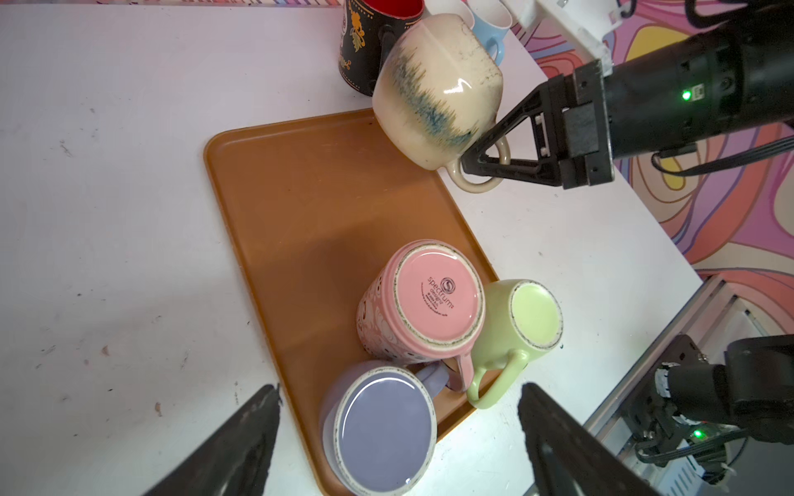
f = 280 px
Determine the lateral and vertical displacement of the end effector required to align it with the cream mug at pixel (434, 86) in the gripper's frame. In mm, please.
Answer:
It's 28mm to the right and 93mm up in the gripper's frame.
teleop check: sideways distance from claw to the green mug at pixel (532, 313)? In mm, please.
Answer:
Approximately 117mm to the right.
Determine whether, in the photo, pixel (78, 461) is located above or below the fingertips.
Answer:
In the photo, pixel (78, 461) is below the fingertips.
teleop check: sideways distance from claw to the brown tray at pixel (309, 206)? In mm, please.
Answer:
Approximately 103mm to the left.
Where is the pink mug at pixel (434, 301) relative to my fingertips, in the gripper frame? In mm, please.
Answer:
In the end effector's own frame, reaching the pink mug at pixel (434, 301) takes a move of 28mm to the right, 41mm down and 107mm forward.
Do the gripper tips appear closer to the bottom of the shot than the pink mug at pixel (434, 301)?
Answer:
Yes.
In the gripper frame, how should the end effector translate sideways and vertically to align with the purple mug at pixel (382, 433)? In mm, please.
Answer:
It's 10mm to the left and 108mm down.
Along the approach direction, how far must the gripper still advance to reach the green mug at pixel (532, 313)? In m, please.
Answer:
Approximately 0.127m.
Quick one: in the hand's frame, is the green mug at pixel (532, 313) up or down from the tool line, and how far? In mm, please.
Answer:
It's 70mm down.
